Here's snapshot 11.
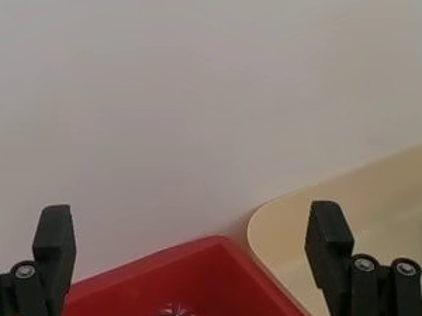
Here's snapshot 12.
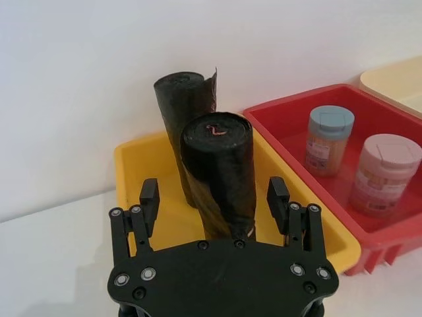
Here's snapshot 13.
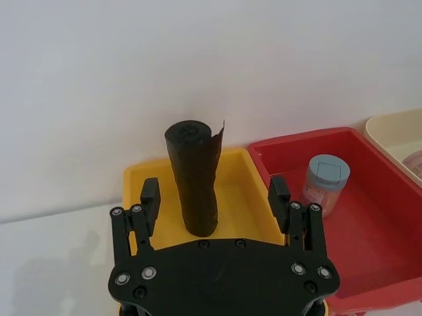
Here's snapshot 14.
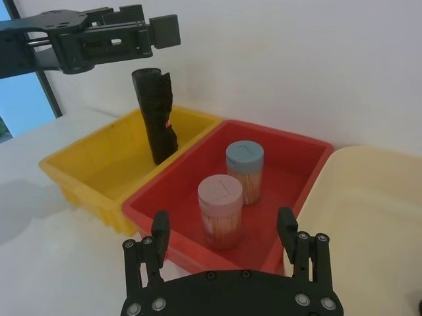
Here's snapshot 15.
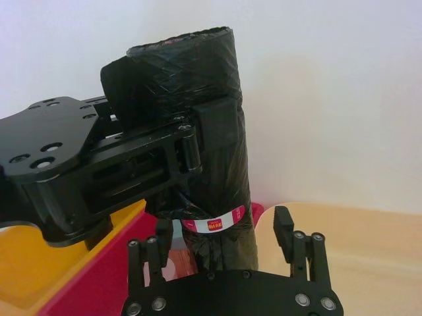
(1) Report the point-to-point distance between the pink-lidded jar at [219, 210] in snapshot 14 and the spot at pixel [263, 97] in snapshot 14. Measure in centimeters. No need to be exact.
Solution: 23 cm
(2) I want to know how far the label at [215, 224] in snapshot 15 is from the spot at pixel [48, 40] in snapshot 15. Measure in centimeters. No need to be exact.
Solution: 46 cm
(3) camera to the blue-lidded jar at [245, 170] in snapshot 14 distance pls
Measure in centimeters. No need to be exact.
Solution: 34 cm
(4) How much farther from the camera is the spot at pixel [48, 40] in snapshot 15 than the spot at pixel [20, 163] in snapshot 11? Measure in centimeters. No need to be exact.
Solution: 8 cm
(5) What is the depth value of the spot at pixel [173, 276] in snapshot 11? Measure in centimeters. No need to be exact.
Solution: 44 cm
